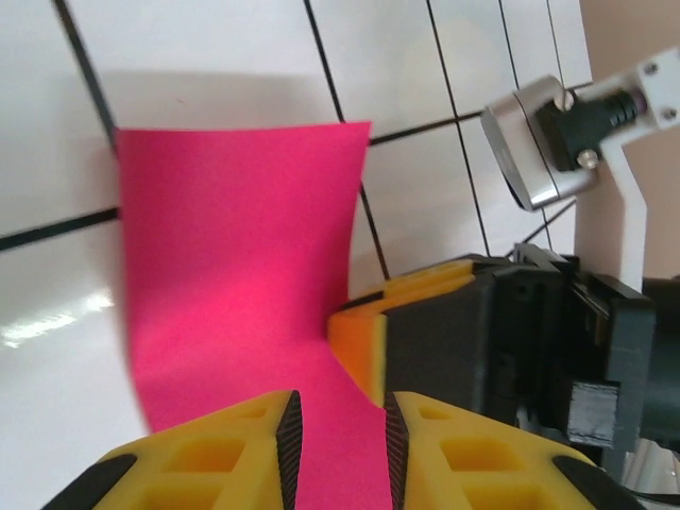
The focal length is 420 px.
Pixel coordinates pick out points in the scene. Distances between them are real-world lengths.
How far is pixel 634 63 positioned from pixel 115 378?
610 mm

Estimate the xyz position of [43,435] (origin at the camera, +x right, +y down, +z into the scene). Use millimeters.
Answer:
(-80, 48, 113)

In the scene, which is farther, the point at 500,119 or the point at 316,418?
the point at 316,418

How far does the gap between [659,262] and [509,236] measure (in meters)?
0.382

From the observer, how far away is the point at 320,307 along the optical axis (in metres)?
0.177

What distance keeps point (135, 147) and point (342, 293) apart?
10.1 cm

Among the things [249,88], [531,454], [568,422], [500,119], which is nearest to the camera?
[531,454]

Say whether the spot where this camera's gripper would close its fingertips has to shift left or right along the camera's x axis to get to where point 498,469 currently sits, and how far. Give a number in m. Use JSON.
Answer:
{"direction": "right", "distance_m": 0.025}

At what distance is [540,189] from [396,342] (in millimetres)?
70

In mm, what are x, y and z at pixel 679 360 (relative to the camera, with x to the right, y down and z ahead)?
(104, 32, 127)

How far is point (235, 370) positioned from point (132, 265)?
52 mm

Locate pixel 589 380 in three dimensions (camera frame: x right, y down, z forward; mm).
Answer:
(68, 34, 113)

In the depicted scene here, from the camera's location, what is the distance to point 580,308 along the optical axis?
129 mm

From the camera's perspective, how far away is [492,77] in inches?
11.67

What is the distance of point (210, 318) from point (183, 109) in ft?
0.238

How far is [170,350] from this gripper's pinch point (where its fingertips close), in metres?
0.070

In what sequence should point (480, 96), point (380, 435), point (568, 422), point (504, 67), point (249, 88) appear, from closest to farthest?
point (568, 422) < point (249, 88) < point (380, 435) < point (480, 96) < point (504, 67)

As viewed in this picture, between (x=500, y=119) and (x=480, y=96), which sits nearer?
(x=500, y=119)

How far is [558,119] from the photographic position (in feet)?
0.422

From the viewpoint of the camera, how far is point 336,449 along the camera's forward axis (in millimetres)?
182

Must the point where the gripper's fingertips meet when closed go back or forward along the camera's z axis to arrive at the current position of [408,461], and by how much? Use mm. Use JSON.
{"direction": "back", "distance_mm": 24}

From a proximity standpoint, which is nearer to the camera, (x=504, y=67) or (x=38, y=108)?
(x=38, y=108)

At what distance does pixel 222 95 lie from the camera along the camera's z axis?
0.154 meters

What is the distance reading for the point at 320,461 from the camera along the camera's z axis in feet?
0.576

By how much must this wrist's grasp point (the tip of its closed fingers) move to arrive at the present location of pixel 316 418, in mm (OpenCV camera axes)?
(-11, 33, 82)

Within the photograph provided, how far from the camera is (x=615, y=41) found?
0.492 metres

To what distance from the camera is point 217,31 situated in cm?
15.4
